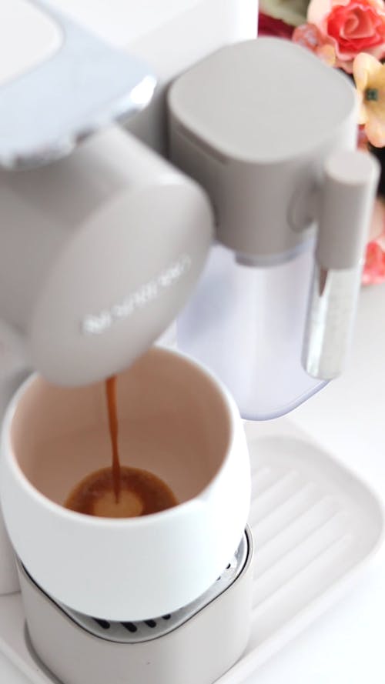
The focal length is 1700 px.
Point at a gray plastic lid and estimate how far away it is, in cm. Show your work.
Position in the image: (261, 101)
Endpoints: (169, 101), (353, 99)
Apparent size = √((353 - 169)² + (101 - 99)²) = 184 px
Real size ≈ 7.0 cm
Distance = focal length · real size / apparent size = 1700 · 7.0 / 184 = 64.7 cm
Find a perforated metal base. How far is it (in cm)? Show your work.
Position in the image: (145, 638)
Endpoints: (32, 648), (249, 622)
Apparent size = √((249 - 32)² + (648 - 622)²) = 219 px
Real size ≈ 9.7 cm
Distance = focal length · real size / apparent size = 1700 · 9.7 / 219 = 75.3 cm
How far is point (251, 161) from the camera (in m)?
0.62
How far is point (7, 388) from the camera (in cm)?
73.1
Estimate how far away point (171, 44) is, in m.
0.67
